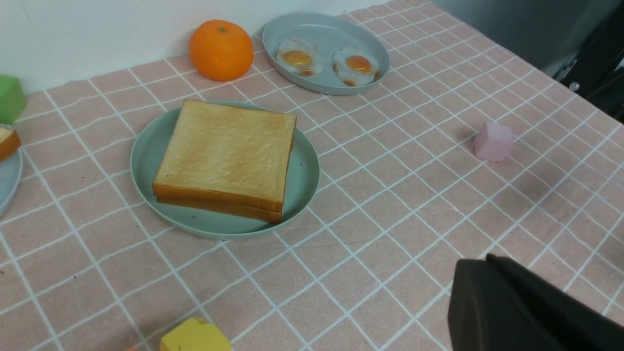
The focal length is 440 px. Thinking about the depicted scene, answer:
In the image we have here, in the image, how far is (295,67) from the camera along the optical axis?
640 mm

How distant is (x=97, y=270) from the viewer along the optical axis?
37.7cm

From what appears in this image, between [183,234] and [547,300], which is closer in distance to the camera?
[547,300]

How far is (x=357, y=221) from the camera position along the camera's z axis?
0.485m

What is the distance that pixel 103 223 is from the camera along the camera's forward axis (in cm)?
41.2

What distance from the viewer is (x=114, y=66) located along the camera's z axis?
0.544m

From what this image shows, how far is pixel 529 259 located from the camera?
49.8 centimetres

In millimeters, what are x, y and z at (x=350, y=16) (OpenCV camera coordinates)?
(63, -300, 803)

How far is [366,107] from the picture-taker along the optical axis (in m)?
0.646

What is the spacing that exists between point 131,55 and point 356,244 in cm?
36.3

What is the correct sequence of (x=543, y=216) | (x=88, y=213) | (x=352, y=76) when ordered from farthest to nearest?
(x=352, y=76)
(x=543, y=216)
(x=88, y=213)

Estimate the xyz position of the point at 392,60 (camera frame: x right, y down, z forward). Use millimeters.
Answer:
(133, -209, 761)

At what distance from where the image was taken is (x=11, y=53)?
1.504 feet

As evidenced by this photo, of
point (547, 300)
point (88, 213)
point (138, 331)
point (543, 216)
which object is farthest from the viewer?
point (543, 216)

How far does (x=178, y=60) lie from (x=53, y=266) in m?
0.336

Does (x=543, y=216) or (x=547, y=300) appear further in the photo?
(x=543, y=216)

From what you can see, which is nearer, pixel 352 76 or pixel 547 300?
pixel 547 300

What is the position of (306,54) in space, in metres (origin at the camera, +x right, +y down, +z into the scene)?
(-0.014, -0.192, 0.668)

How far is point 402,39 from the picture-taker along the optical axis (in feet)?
2.706

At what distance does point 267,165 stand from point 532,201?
353 mm

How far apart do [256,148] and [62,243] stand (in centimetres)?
19.6

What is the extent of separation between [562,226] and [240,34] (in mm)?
472

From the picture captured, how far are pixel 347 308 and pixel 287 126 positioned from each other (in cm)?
21.1
